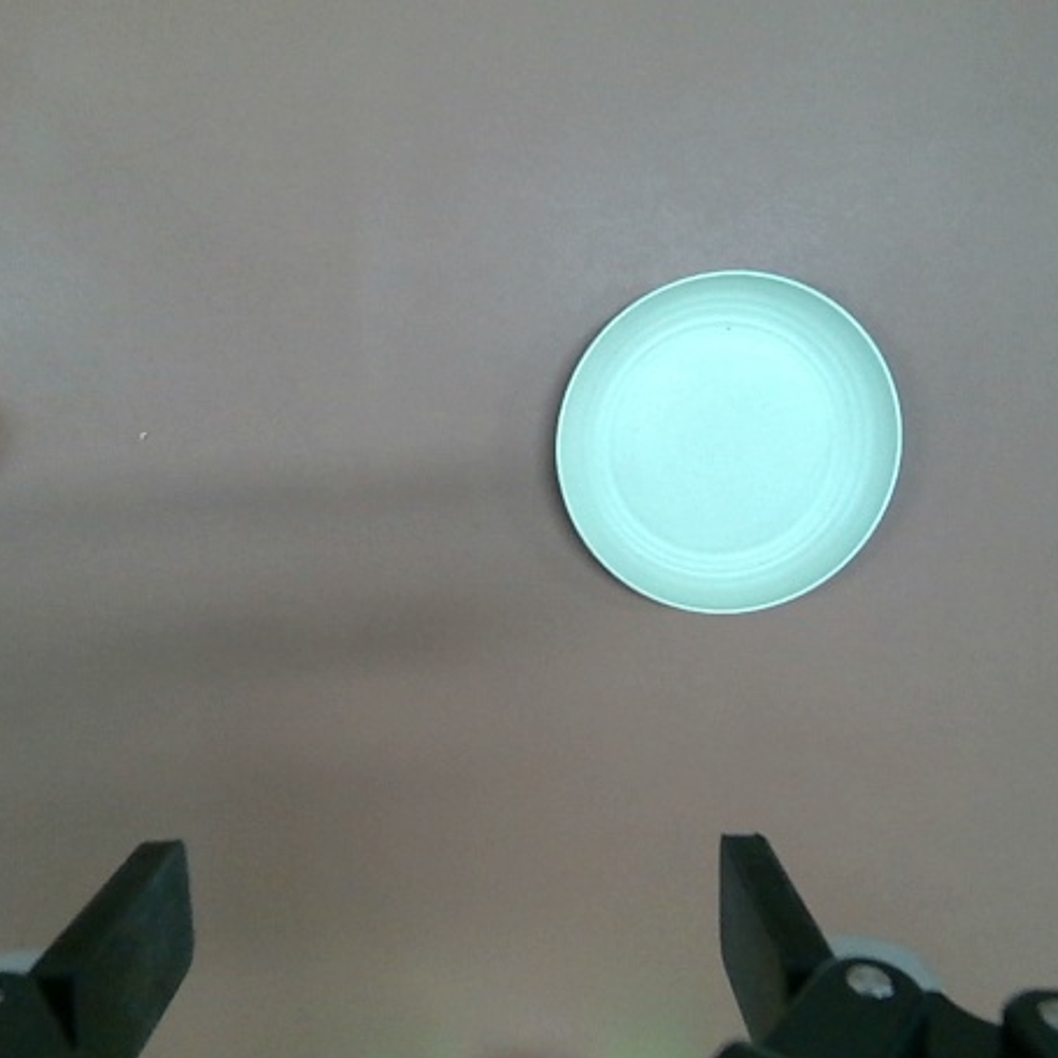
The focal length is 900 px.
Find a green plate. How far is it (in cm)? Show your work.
Pixel: (728, 433)
Edges: (605, 566), (852, 319)
Span in pixels = √((852 − 605)² + (566 − 319)²) = 349 px
Actual span ≈ 22.5 cm
Depth = focal length × actual span ÷ span in pixels = 900 × 22.5 ÷ 349 = 58.0 cm
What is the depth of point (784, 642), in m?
0.631
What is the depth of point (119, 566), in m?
0.642
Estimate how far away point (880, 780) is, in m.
0.646
